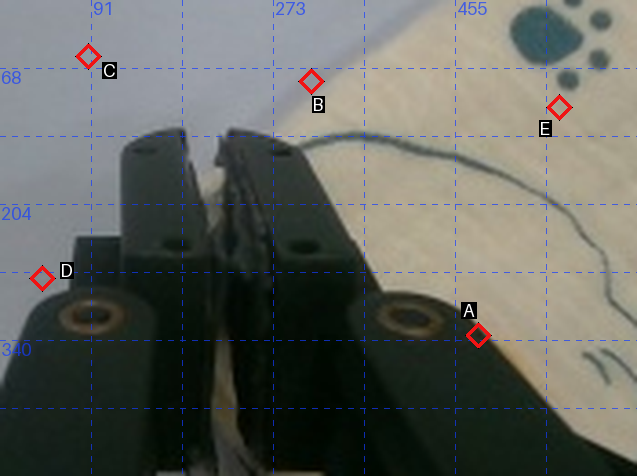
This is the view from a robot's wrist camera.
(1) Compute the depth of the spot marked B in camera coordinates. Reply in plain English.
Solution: In this image, the depth of the spot marked B is roughly 12.9cm.
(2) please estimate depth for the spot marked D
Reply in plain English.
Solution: The spot marked D is at a depth of 11.1cm.
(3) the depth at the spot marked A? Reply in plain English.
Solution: From where the picture was taken, the spot marked A is about 7.7cm away.
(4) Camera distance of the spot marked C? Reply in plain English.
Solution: The distance between the lens and the spot marked C is 12.5cm.
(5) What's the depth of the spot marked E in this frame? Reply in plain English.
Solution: The distance from the camera to the spot marked E comes out to 14.0cm.
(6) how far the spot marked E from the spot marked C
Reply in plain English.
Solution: The Euclidean distance from the spot marked E to the spot marked C measures 7.8cm.
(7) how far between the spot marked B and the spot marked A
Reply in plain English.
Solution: The real-world distance between the spot marked B and the spot marked A is approximately 6.5cm.
